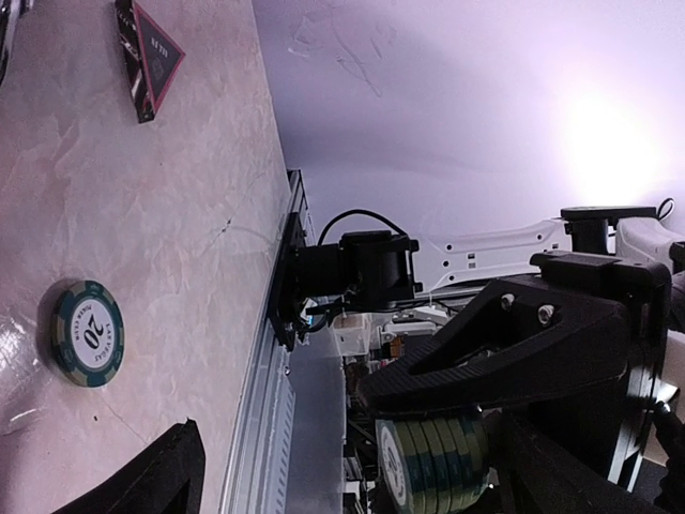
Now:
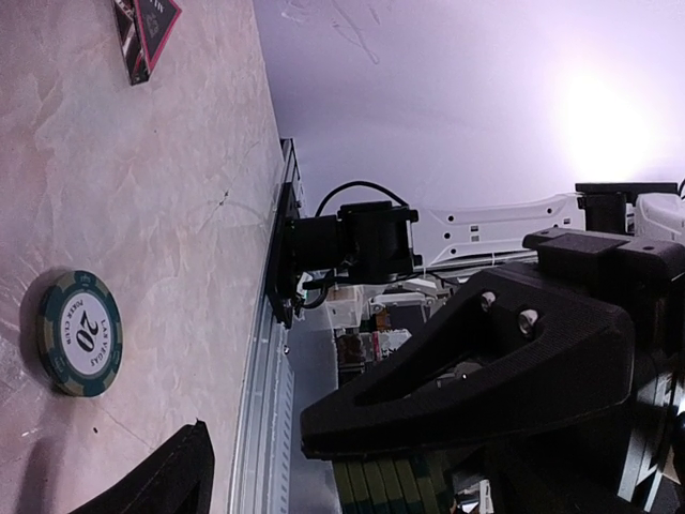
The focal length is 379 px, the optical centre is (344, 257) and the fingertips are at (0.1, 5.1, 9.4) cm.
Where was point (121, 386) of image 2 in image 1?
[121, 383]
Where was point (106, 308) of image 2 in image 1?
[111, 314]
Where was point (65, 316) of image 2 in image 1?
[75, 317]
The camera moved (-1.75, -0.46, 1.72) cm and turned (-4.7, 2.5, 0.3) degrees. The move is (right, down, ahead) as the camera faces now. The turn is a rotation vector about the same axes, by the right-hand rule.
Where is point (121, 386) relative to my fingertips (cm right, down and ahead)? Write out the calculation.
Same point in image 1: (121, 383)
Lens distortion: too large to triangulate
Depth by eye: about 11.9 cm
Right of the camera: about -8.3 cm
Down from the camera: about 4.8 cm
Offset = (right, down, depth) - fingertips = (-8.3, 4.8, 11.9) - (0.1, 5.1, 9.4) = (-8.4, -0.3, 2.5) cm
Between the fingers? no
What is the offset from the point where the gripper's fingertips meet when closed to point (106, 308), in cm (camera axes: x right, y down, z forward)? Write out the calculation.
Same point in image 1: (111, 314)
Lens distortion: too large to triangulate
Depth by eye: about 11.0 cm
Right of the camera: about -8.0 cm
Down from the camera: about 1.7 cm
Offset = (right, down, depth) - fingertips = (-8.0, 1.7, 11.0) - (0.1, 5.1, 9.4) = (-8.1, -3.4, 1.6) cm
Between the fingers? no
